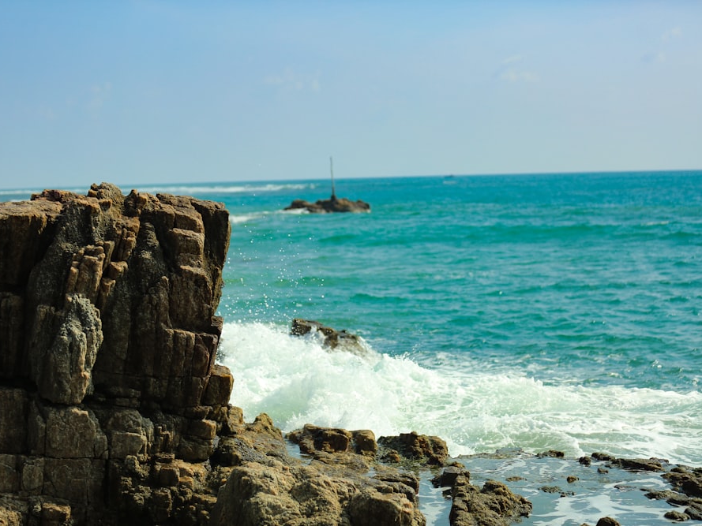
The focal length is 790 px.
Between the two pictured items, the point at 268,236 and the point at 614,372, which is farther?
the point at 268,236

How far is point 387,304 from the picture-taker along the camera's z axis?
28.0 meters

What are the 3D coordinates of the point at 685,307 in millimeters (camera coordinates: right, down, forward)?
(10853, 1460, 25803)

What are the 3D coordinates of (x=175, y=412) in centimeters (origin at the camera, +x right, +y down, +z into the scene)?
(-218, 186, 975)

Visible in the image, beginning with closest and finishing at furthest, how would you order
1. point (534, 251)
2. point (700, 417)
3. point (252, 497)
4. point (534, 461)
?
point (252, 497)
point (534, 461)
point (700, 417)
point (534, 251)

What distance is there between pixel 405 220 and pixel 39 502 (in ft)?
205

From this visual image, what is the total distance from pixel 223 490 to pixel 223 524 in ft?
1.22

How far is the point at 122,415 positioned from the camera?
9303 millimetres

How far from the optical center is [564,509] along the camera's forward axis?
1073cm

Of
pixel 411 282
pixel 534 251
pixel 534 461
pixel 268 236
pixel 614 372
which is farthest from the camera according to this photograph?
pixel 268 236

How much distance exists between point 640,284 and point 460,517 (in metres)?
23.3

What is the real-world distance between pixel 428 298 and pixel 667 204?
191 feet

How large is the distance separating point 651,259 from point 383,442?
28.4 meters

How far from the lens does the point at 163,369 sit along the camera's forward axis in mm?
9632

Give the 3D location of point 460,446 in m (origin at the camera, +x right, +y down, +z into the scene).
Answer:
(1.88, 3.16, 13.57)

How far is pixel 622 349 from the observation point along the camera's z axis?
2081 centimetres

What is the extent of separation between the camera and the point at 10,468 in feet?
28.8

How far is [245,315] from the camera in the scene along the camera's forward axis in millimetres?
24123

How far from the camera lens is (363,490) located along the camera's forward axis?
8.71 meters

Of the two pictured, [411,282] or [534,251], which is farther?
[534,251]

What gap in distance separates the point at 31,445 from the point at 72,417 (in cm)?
54

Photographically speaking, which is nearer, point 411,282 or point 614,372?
point 614,372

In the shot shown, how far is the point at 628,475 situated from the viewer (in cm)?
1204
